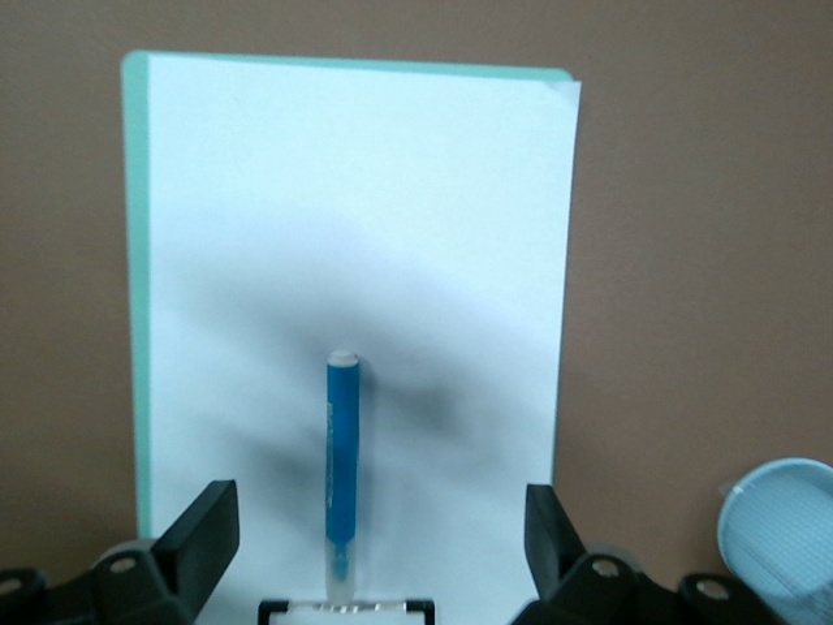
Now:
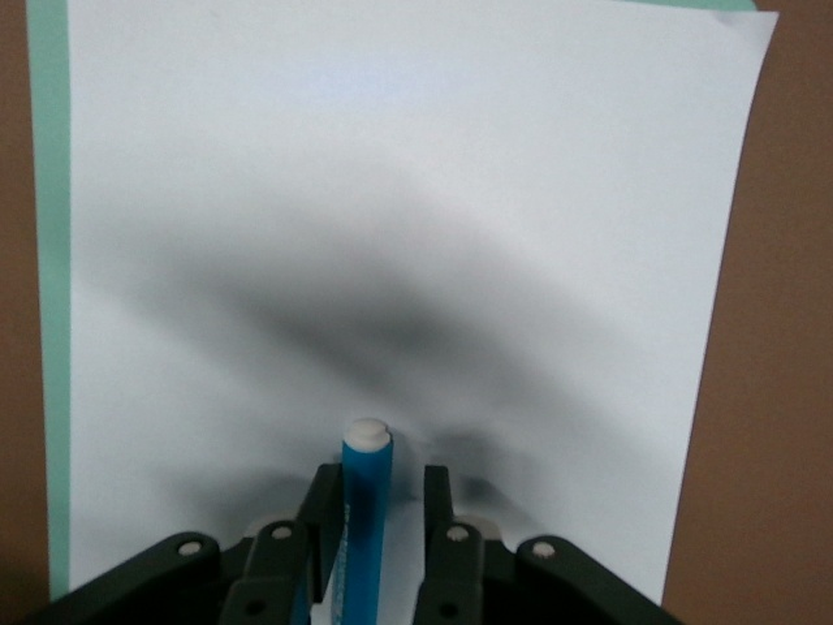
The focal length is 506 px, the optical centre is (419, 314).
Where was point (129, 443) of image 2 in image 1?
[189, 409]
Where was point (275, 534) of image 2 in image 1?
on the gripper
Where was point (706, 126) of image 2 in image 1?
[549, 155]
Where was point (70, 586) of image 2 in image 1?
[156, 517]
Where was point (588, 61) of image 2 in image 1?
[466, 123]
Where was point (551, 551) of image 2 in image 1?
on the gripper
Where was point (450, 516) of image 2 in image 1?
on the gripper
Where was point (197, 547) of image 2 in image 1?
on the gripper
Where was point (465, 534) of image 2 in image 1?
on the gripper
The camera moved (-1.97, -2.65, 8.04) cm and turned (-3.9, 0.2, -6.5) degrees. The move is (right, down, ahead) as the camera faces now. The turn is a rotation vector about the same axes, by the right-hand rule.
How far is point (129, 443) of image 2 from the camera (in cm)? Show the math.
Same point in image 1: (189, 409)
Lens distortion: small
Without the rotation = (189, 409) rotated by (3.9, -0.2, 6.5) degrees = (182, 348)
Disparity in y = 348 - 443 = -95 px
Pixels from centre = 348 - 314 = 34 px
Depth = (focal length * move down - pixels from centre * move ahead) / disparity = (506 * (-2.65) - 34 * 8.04) / (-95) = (-1340.9 - 273.36) / (-95) = -1614.26 / (-95) = 17.0 cm
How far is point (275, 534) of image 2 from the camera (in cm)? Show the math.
Same point in image 1: it moves with the camera, so can't triangulate
Depth by eye: about 11.6 cm
